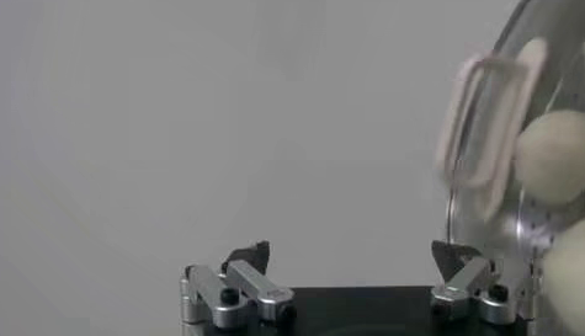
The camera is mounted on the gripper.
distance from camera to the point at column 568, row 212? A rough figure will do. 31 cm
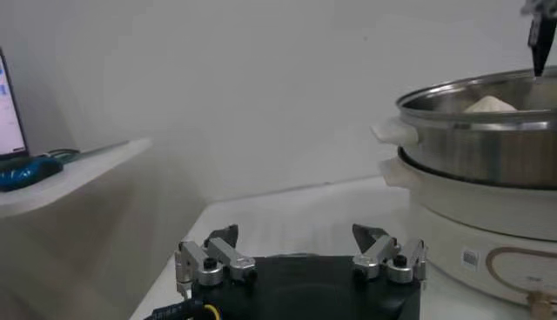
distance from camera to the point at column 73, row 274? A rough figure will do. 84 cm
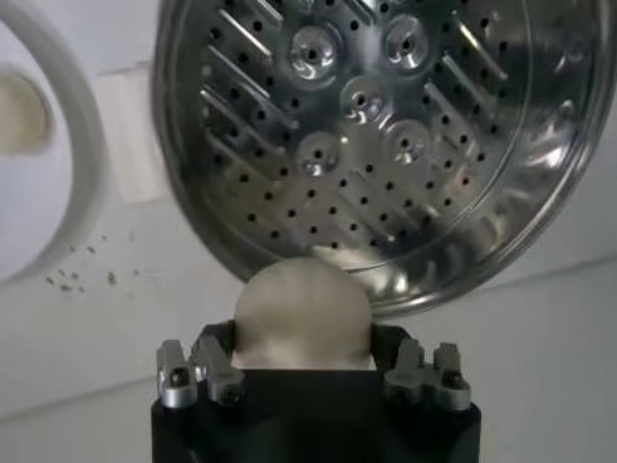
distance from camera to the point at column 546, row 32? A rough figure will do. 31 cm
